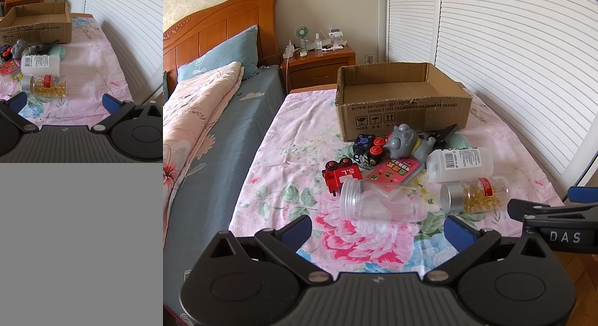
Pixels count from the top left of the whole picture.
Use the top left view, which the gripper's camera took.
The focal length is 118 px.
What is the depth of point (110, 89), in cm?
25.9
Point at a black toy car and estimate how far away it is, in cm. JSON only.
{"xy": [4, 52], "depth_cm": 30.1}
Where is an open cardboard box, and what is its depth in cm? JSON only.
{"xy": [36, 32], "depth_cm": 33.2}
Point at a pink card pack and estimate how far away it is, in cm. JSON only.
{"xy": [10, 67], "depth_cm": 29.0}
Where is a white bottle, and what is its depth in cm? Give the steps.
Location: (40, 65)
Endpoints: (40, 55), (40, 76)
Apparent size = 76 - 55 = 21 px
True size ≈ 4.4 cm
Distance = focal length · true size / apparent size = 118 · 4.4 / 21 = 24.7 cm
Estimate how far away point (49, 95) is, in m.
0.227
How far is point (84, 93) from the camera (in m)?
0.251
